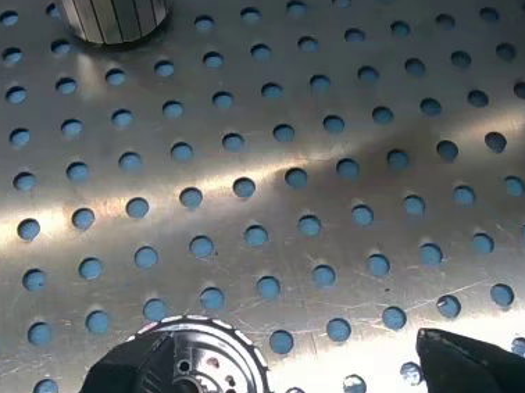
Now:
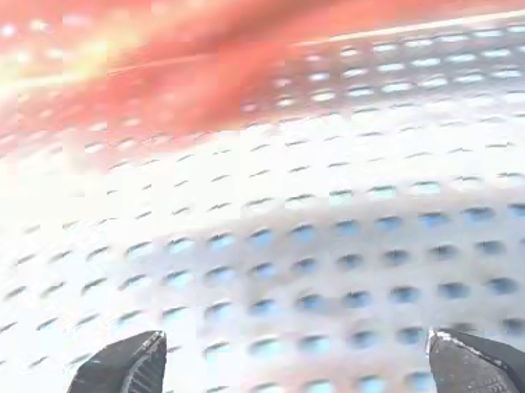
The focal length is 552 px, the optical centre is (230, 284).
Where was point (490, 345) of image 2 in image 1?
on the gripper
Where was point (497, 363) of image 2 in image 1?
on the gripper
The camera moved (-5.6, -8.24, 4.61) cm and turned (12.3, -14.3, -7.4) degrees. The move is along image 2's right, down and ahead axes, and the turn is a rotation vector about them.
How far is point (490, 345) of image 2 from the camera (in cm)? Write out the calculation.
In image 1: it moves with the camera, so can't triangulate
Estimated depth ≈ 8.5 cm
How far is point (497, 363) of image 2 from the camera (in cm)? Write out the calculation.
In image 1: it moves with the camera, so can't triangulate
Estimated depth ≈ 7.8 cm
